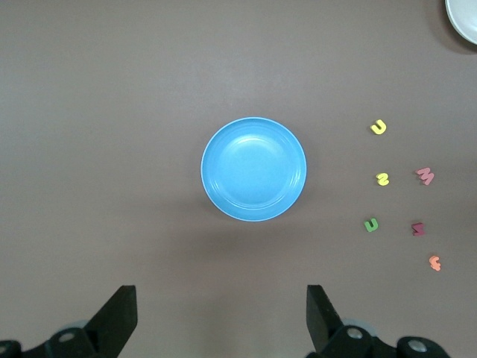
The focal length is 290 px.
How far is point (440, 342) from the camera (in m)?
0.63
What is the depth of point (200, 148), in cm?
56.0
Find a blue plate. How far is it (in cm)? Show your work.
Position in the image: (254, 162)
Edges: (201, 169), (305, 169)
Apparent size = 305 - 201 = 104 px
True size ~ 19.7 cm
Depth = focal length * true size / apparent size = 290 * 19.7 / 104 = 54.9 cm
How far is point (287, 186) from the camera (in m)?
0.56
